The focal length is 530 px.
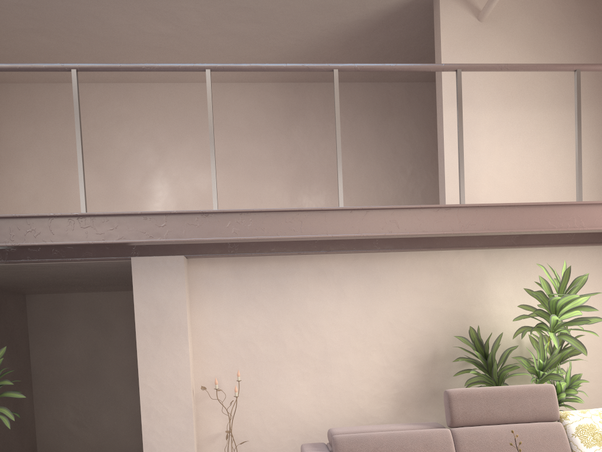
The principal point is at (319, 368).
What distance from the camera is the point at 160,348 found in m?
4.16

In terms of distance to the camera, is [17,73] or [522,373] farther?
[17,73]

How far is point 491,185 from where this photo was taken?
461 centimetres

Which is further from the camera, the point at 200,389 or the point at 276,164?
the point at 276,164

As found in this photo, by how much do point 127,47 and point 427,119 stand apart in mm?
3322

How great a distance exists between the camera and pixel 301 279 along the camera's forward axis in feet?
14.5

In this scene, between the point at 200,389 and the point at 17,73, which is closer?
the point at 200,389

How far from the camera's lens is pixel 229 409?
441cm

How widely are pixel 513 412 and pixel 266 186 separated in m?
3.95

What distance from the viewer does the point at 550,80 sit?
461 centimetres

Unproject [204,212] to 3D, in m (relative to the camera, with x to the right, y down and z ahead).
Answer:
(-0.77, -1.05, 3.59)

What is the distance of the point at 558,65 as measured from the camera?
3779mm

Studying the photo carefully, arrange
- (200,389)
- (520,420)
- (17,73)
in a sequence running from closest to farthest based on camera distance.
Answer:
(520,420) → (200,389) → (17,73)

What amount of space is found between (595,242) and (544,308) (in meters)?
0.95

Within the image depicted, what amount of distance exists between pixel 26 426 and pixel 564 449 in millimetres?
5859

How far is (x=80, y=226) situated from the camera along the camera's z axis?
356 cm

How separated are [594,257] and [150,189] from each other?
4624mm

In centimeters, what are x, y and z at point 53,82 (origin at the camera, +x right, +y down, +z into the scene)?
(-292, -313, 585)

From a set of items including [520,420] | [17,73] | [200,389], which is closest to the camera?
[520,420]

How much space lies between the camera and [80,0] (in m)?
4.48

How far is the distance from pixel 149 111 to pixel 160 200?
0.98 metres

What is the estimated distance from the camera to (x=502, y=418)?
3.63 m

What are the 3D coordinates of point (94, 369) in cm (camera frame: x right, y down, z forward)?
(-280, 2, 663)
